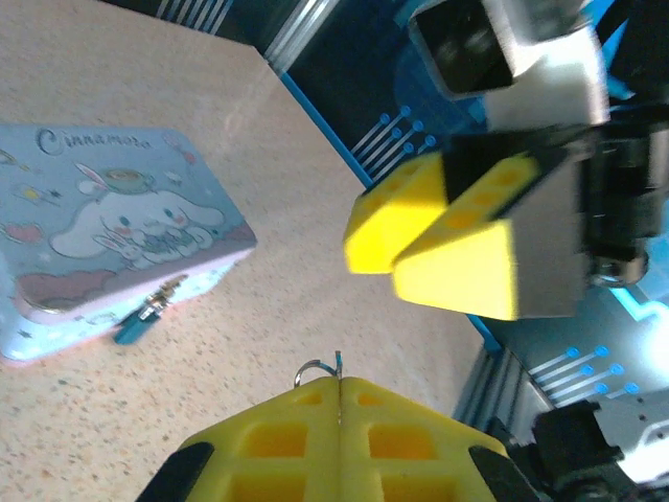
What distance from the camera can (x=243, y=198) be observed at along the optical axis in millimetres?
488

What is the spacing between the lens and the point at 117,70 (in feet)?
1.549

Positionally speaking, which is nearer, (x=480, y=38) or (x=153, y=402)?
(x=480, y=38)

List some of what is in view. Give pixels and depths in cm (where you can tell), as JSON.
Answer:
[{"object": "key", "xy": [340, 364]}, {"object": "padlock", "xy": [141, 323], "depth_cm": 29.1}, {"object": "pale blue cartoon tin", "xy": [106, 235], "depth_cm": 24.7}]

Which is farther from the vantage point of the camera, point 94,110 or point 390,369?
point 390,369

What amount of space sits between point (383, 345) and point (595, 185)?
38.2cm

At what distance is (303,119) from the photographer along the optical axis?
74.8 cm

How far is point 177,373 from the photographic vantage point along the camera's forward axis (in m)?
0.306

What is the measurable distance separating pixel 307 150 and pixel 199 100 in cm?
19.5

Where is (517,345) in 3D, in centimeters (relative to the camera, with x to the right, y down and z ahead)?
(33.4, 17.3, 73.6)

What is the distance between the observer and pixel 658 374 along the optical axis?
635 mm

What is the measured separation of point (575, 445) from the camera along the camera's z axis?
39.7 cm

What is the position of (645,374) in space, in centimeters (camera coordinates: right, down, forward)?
(49.8, 19.9, 64.4)

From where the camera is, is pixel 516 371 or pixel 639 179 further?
pixel 516 371

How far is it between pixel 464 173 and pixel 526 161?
47 millimetres

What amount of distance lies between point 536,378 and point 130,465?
69.5 centimetres

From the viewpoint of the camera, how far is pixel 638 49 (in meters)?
0.183

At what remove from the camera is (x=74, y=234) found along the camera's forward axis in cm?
23.3
